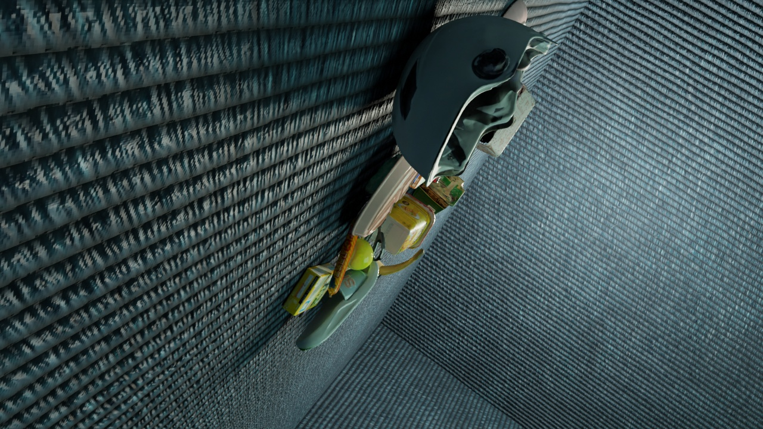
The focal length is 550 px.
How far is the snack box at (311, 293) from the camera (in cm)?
103.1
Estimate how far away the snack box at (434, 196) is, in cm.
151.2
